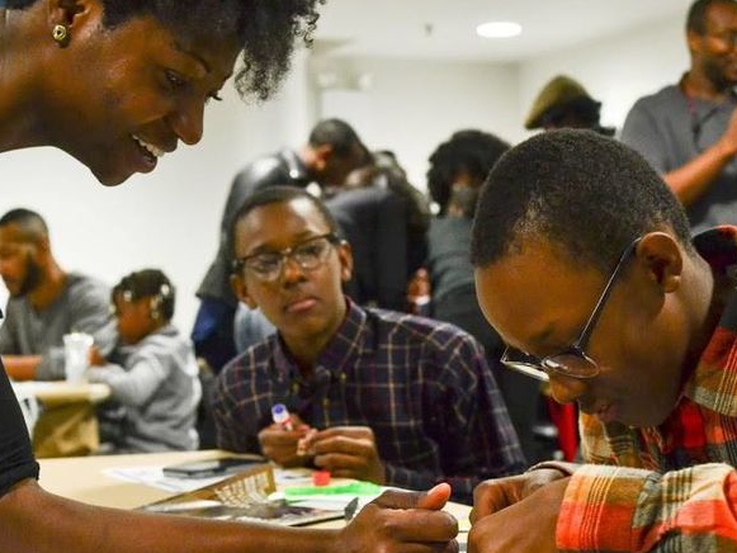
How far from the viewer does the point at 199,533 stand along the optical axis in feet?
3.73

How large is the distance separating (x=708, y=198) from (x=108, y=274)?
204 inches

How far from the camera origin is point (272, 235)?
230 centimetres

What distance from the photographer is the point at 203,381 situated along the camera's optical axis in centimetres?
439

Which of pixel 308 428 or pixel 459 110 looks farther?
pixel 459 110

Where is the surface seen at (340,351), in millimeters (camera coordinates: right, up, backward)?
(-53, -144, -2229)

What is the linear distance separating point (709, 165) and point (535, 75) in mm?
5172

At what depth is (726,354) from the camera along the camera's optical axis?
1178 mm

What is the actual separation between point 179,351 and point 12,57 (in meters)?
2.83

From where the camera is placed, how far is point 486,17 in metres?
6.53

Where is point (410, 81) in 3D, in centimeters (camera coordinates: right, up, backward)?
(28, 133, -788)

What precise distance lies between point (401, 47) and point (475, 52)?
512 millimetres

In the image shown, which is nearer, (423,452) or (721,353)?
(721,353)

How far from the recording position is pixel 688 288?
119 centimetres

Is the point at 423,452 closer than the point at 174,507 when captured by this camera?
No

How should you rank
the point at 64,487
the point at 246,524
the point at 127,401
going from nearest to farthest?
the point at 246,524 → the point at 64,487 → the point at 127,401

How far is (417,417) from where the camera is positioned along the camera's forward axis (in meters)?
2.19

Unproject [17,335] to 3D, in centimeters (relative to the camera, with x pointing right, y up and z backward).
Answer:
(-135, -23, -450)

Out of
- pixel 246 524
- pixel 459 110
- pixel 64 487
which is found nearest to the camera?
pixel 246 524

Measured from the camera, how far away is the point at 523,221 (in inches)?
45.9

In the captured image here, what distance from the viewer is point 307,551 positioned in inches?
44.6

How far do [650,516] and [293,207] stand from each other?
1501mm

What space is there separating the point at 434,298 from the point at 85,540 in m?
2.25
